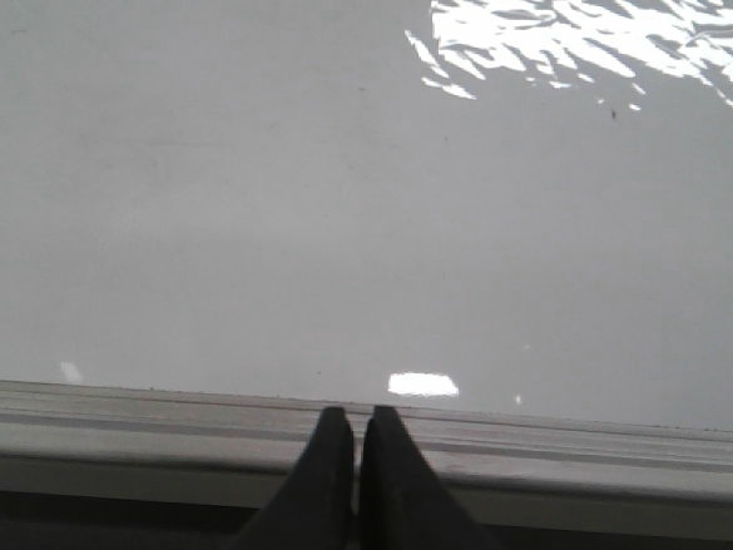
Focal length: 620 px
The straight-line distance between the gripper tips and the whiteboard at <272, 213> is 9.7 centimeters.
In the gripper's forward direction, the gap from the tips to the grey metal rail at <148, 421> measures 5.0 centimeters.
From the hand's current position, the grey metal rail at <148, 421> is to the left.
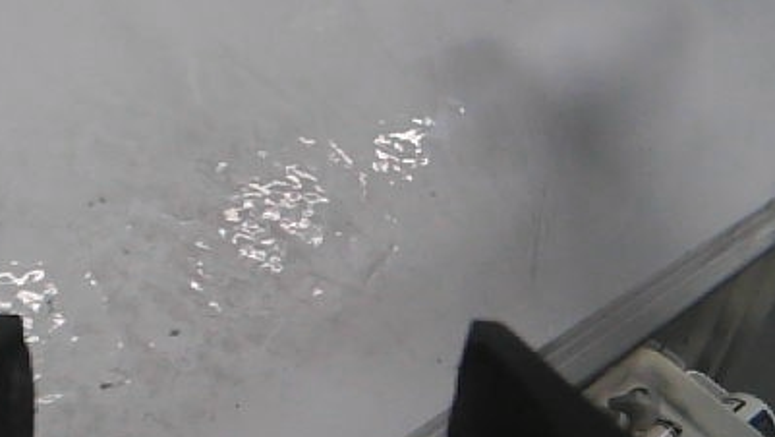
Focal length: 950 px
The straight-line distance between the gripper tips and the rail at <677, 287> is 35.4 centimeters.
